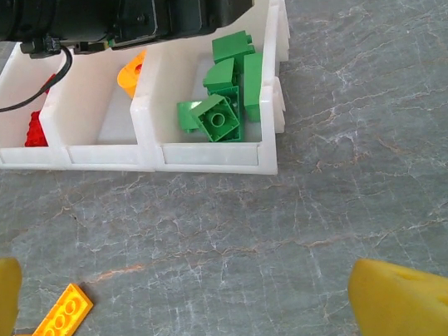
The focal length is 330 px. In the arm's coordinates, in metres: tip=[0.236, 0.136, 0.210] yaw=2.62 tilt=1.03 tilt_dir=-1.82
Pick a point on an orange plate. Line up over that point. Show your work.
Orange plate: at (62, 314)
Where the gripper would land: (291, 313)
Offset right in the image ~ -0.212 m
Offset up in the image ~ 0.002 m
Image right, in the arm's axes = (cos(yaw), sin(yaw)) = (cos(2.62), sin(2.62)) = (-0.867, 0.498)
Image up, in the arm's axes = (-sin(yaw), cos(yaw)) = (-0.498, -0.867)
Move = offset right * image right + offset up * image up = -0.212 * (-0.867, 0.498) + 0.002 * (-0.498, -0.867) = (0.183, -0.107) m
Target = tip + move = (0.236, 0.136) + (0.183, -0.107) = (0.419, 0.029) m
Length of the move = sqrt(0.183**2 + (-0.107)**2) = 0.212 m
Lined up to begin with (within 0.02 m)? 0.212 >= 0.02, so no
